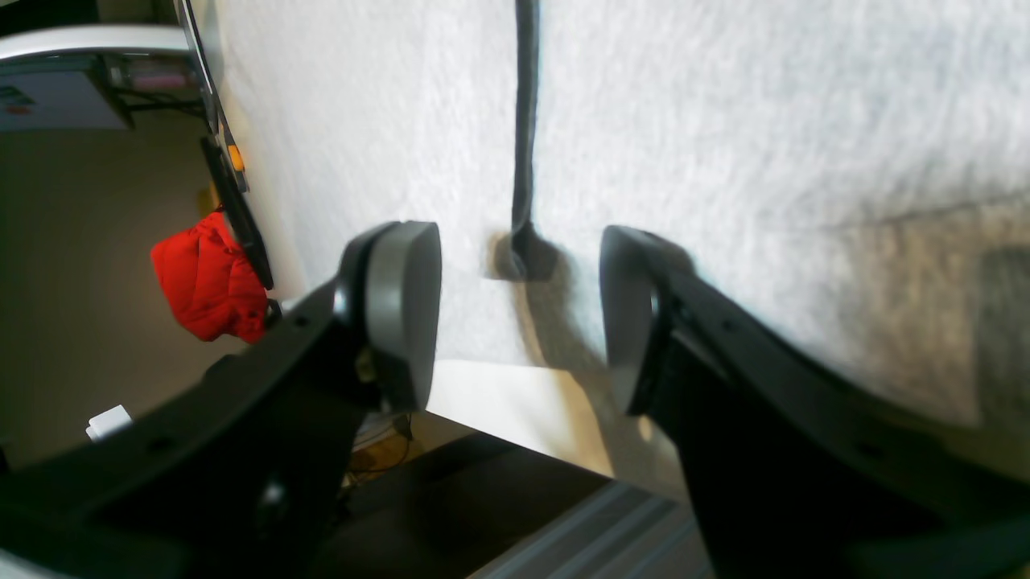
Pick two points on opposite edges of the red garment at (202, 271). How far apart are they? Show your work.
Physical span ≈ 50.3 cm
Edges: (181, 231), (238, 337)
Apparent span = √((238 − 181)² + (337 − 231)²) = 120 px
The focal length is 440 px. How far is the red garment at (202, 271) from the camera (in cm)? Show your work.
Distance from the camera = focal length × physical span ÷ apparent span = 440 × 50.3 ÷ 120 = 184.4 cm
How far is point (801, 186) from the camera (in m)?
0.076
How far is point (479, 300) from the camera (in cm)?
18.2
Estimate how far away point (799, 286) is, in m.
0.081
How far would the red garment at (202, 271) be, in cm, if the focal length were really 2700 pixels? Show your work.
Distance from the camera = focal length × physical span ÷ apparent span = 2700 × 50.3 ÷ 120 = 1131.8 cm
